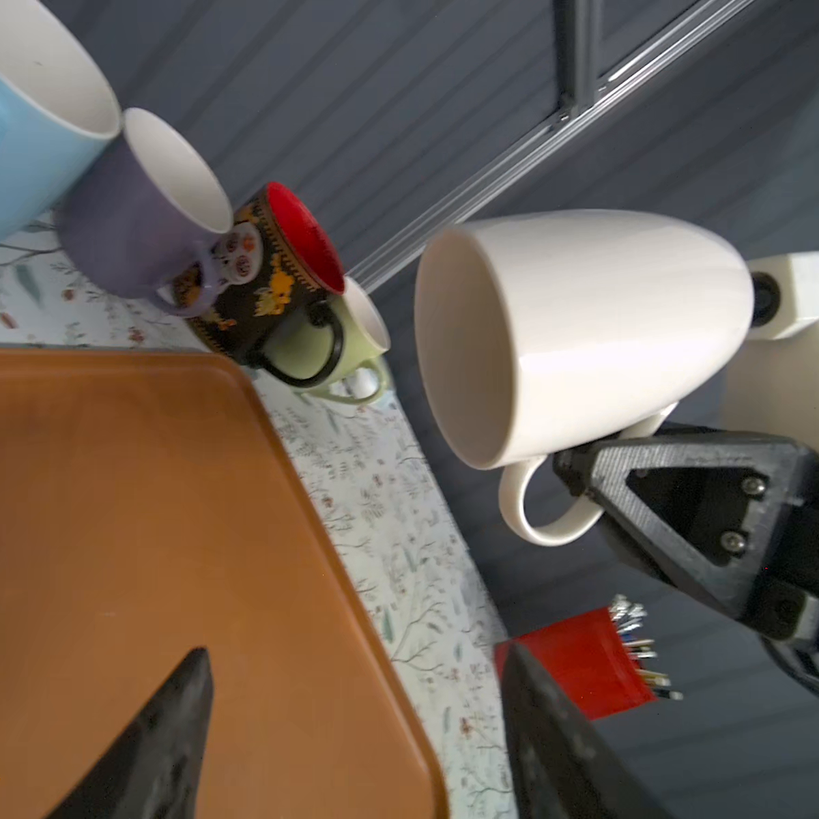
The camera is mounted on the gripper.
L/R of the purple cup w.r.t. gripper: Left
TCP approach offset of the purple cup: 0.24 m
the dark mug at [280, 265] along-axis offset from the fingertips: 0.30 m
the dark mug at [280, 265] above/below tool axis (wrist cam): Up by 0.02 m
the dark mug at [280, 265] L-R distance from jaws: Left by 0.05 m
